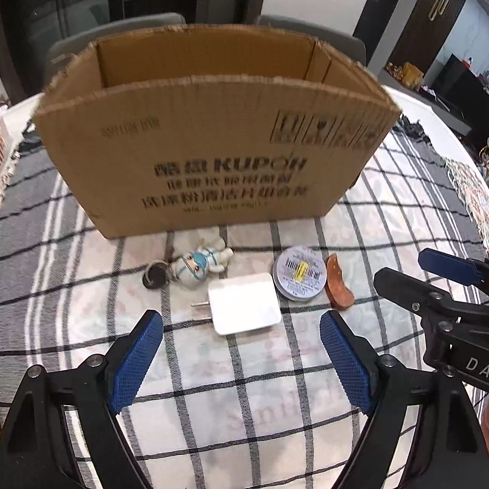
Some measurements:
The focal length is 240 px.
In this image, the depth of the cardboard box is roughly 0.110 m.
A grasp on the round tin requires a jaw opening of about 0.050 m.
